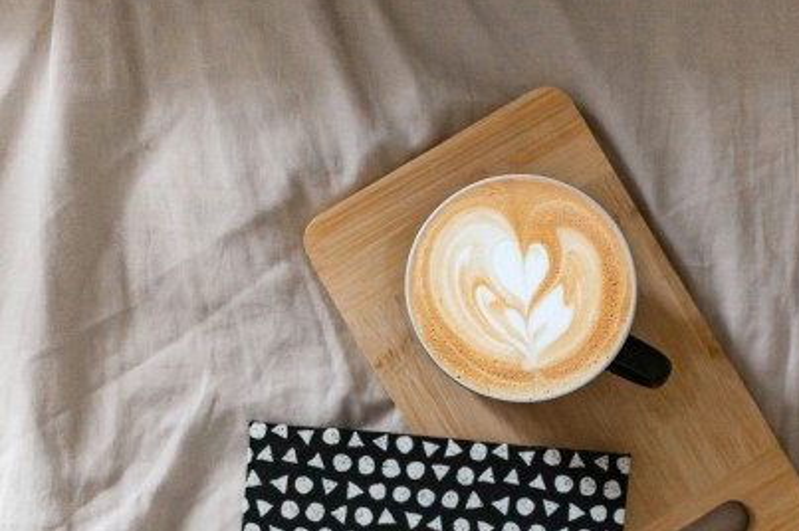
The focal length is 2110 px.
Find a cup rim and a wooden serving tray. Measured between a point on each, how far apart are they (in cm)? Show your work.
Cup rim: at (520, 177), depth ≈ 104.7 cm
Wooden serving tray: at (611, 413), depth ≈ 107.2 cm
Difference across the image ≈ 12.6 cm
Depth difference = 107.2 − 104.7 = 2.5 cm
Straight-line distance = √(difference across the image² + depth difference²) = √(12.6² + 2.5²) = 12.8 cm
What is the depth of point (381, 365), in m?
1.070
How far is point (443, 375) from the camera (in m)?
1.073
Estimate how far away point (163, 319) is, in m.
1.086
